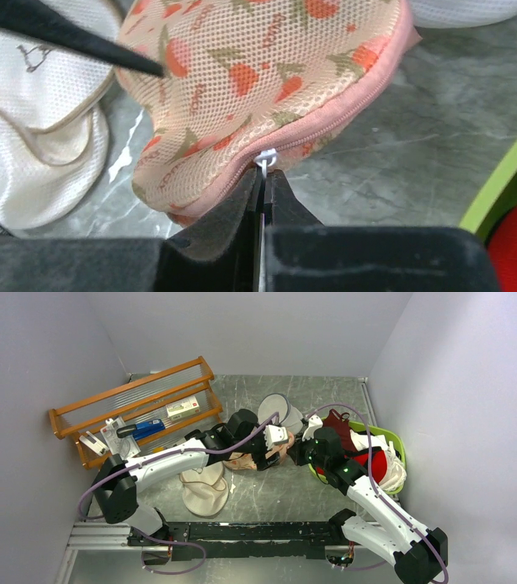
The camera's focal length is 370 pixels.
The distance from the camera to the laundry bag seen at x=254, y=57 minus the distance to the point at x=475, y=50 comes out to -9 centimeters.
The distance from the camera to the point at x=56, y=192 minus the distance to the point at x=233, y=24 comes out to 18 centimeters.
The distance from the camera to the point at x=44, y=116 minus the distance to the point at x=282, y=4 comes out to 19 centimeters.
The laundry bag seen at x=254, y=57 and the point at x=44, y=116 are 28 centimeters apart.
